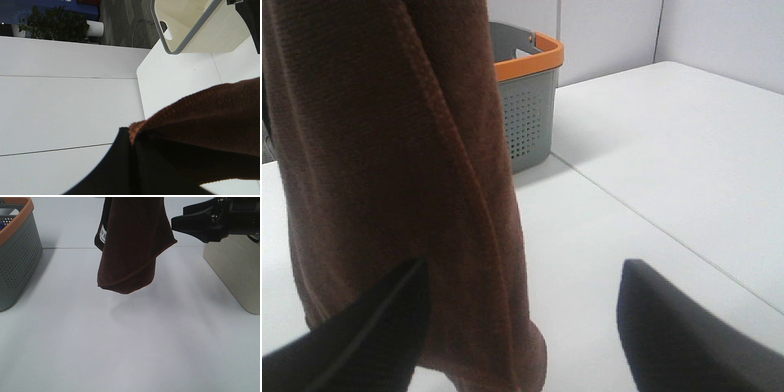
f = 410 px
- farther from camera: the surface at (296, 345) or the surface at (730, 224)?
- My answer is the surface at (730, 224).
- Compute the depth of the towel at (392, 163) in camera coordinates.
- I'd say 4.3 in.
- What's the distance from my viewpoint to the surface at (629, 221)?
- That's 15.6 in.
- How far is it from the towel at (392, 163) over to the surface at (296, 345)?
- Somewhere around 1.9 in.
